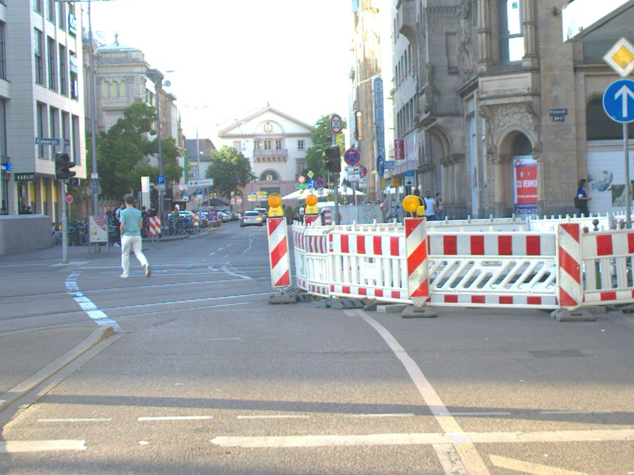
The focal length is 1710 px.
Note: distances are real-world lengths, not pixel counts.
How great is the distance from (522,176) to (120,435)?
42.6 metres

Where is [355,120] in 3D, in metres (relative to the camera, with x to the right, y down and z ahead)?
(1.10, -3.31, 48.52)

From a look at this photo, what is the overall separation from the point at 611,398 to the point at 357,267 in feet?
35.9

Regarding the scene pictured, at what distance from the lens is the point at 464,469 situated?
374 inches

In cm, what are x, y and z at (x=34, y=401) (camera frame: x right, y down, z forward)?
(-216, 124, 1308)

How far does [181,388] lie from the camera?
1367cm

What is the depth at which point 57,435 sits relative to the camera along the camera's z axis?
36.6 feet

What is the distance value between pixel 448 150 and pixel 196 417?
2579 inches

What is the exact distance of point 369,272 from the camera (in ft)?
76.5

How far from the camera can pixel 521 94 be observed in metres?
51.6

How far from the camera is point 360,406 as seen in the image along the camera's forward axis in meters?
12.4

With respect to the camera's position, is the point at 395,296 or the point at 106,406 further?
the point at 395,296

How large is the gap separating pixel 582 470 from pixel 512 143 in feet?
142

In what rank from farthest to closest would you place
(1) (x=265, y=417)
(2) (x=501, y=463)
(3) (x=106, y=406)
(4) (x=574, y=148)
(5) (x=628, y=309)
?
(4) (x=574, y=148), (5) (x=628, y=309), (3) (x=106, y=406), (1) (x=265, y=417), (2) (x=501, y=463)

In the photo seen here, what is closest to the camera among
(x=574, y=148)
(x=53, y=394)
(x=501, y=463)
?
(x=501, y=463)

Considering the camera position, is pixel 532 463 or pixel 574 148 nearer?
pixel 532 463

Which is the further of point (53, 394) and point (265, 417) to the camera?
point (53, 394)

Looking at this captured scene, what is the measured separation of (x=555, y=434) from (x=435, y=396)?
2.22 m

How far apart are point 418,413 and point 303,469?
262 centimetres

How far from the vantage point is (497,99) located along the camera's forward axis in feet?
171

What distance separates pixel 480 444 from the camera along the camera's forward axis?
1037cm

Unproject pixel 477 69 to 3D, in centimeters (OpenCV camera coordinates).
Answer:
(588, -611, 6257)

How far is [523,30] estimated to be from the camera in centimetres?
5270
